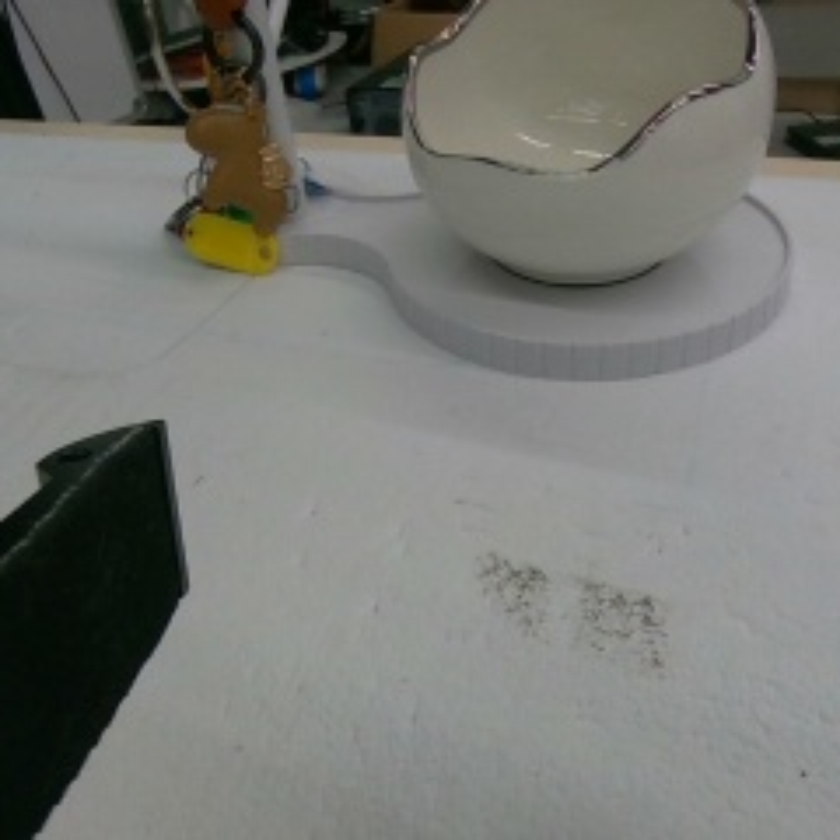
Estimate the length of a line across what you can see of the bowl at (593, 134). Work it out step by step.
Physical size ≈ 12.2 cm
Opposite edges: (407, 143), (764, 143)
Apparent size = 764 - 407 = 357 px
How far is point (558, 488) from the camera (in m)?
0.229
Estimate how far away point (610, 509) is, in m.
0.222
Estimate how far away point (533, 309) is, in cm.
28.3
